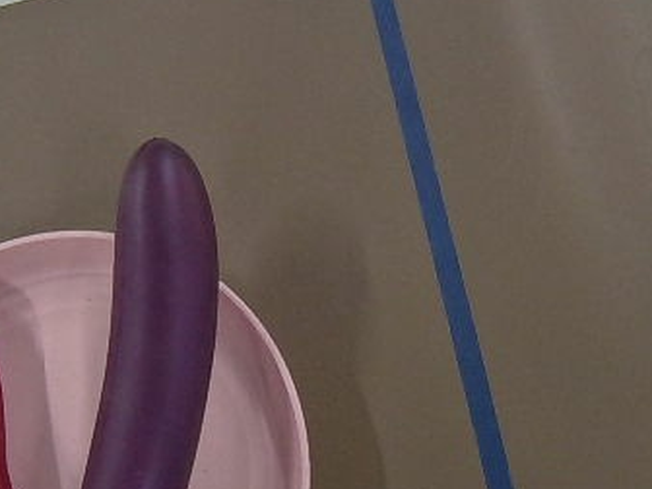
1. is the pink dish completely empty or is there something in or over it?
it's not clear, there's a long purple eggplant-like thing over it.
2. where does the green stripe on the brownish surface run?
the stripe is actually blue, and it runs from the top down toward the bottom right.
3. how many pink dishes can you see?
there's just one, partly cut off by the edge of the photo.
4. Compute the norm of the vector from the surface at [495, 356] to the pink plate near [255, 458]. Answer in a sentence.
The estimated distance from the pink plate near [255, 458] to the surface at [495, 356] is 10.7 cm.
